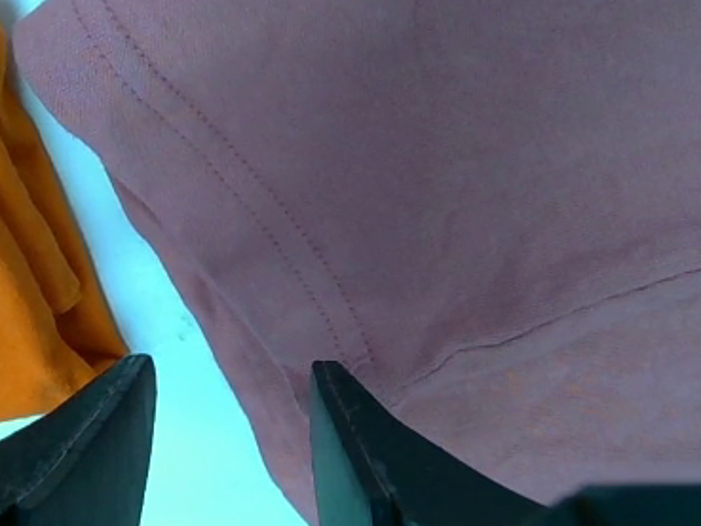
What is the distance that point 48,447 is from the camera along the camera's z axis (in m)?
0.091

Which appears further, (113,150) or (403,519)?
(113,150)

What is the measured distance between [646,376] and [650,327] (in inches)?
0.51

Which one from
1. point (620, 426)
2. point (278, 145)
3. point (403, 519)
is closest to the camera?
point (403, 519)

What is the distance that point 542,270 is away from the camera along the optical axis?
170 mm

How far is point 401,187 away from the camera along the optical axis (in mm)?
165

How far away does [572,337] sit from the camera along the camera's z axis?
0.176 meters

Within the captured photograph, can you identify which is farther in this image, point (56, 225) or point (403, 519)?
point (56, 225)

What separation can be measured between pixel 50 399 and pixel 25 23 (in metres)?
0.088

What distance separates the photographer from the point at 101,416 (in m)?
0.104

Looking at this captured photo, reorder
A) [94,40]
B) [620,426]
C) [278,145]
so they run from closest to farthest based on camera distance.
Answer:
[94,40] → [278,145] → [620,426]

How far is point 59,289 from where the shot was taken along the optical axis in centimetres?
17.0

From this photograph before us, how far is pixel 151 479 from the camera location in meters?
0.217

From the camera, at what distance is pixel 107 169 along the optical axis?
0.563ft

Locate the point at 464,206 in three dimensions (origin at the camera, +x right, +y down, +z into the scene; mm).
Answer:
(24, -12, 165)

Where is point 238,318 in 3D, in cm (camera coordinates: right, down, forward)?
(-2.8, 1.4, 18.5)

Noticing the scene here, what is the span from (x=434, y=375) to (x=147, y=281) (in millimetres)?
75

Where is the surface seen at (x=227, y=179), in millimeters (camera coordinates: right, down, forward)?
(-28, -19, 169)

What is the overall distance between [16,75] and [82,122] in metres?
0.026

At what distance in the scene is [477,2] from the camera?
14.6 cm

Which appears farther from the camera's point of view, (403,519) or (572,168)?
(572,168)

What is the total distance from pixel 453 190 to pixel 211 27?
0.061 metres

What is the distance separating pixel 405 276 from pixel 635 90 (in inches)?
2.38
